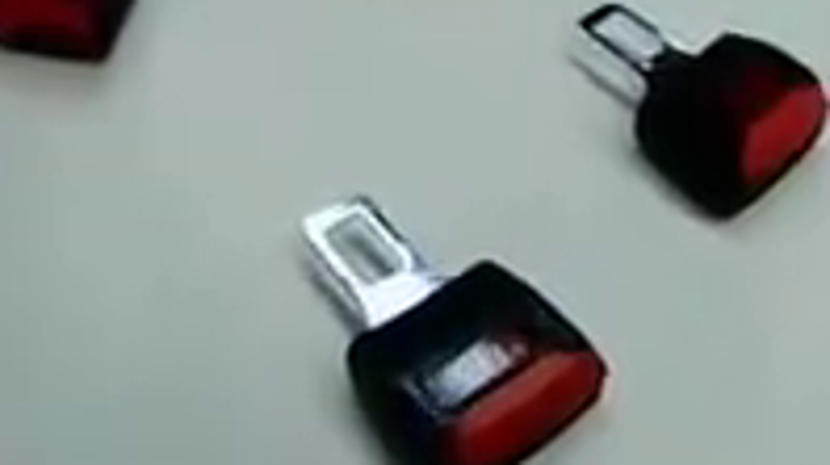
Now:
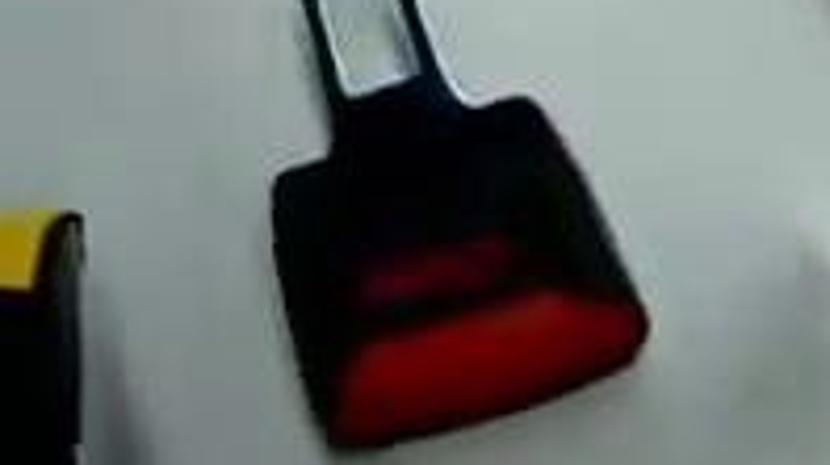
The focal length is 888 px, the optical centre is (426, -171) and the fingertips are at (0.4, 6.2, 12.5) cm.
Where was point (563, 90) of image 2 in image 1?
[489, 262]
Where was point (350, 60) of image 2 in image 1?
[354, 267]
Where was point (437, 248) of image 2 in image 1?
[477, 350]
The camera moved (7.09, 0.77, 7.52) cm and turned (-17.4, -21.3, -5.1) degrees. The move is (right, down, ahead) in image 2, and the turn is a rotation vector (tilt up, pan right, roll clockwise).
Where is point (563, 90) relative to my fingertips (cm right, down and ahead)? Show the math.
Match in image 1: (489, 262)
Lens distortion: large, but it has little effect on this depth
Corrected for the turn = (489, 262) rotated by (17.4, 21.3, 5.1) degrees = (796, 3)
Parallax in x = 796 − 563 = 233 px
Pixels from centre = 796 − 426 = 370 px
Depth = (focal length × move right − pixels from centre × move ahead) / parallax = (888 × 7.09 − 370 × 7.52) / 233 = (6295.92 − 2782.4) / 233 = 3513.52 / 233 = 15.1 cm
Right of the camera ≈ 2.4 cm
Down from the camera ≈ 4.6 cm
From the fingertips = (right, down, depth) − fingertips = (2.4, 4.6, 15.1) − (0.4, 6.2, 12.5) = (2.0, -1.6, 2.6) cm
Between the fingers? no
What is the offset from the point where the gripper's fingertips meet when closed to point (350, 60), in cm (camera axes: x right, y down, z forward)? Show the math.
Match in image 1: (354, 267)
Lens distortion: large, but it has little effect on this depth
Corrected for the turn = (354, 267) rotated by (17.4, 21.3, 5.1) degrees = (659, -19)
Parallax in x = 659 − 350 = 309 px
Pixels from centre = 659 − 426 = 233 px
Depth = (focal length × move right − pixels from centre × move ahead) / parallax = (888 × 7.09 − 233 × 7.52) / 309 = (6295.92 − 1752.16) / 309 = 4543.76 / 309 = 14.7 cm
Right of the camera = (x − centre x) × depth / focal length = (350 − 426) × 14.7 / 888 = -1.3 cm
Down from the camera = (y − centre y) × depth / focal length = (60 − (-171)) × 14.7 / 888 = 3.8 cm
From the fingertips = (right, down, depth) − fingertips = (-1.3, 3.8, 14.7) − (0.4, 6.2, 12.5) = (-1.7, -2.4, 2.2) cm
Between the fingers? no
